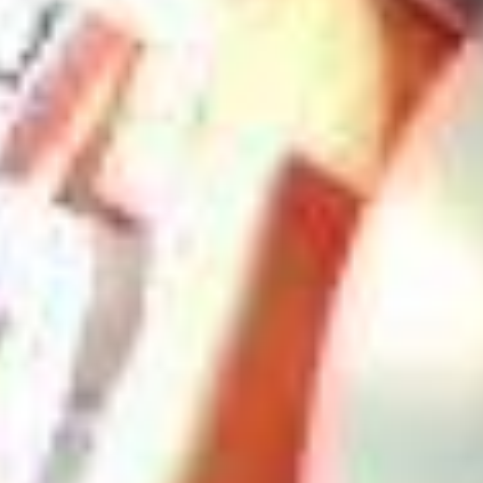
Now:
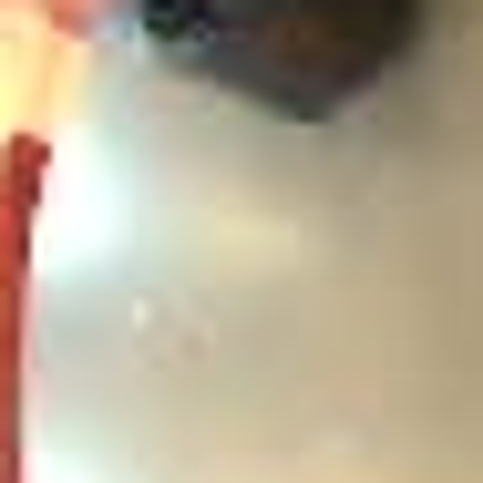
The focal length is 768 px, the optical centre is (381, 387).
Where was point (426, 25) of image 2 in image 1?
out of view
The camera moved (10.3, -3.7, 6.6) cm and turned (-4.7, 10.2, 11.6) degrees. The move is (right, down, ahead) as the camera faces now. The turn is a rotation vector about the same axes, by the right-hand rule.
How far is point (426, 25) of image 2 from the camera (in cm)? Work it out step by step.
Match in image 1: out of view, so can't triangulate
Depth ~ 34.8 cm
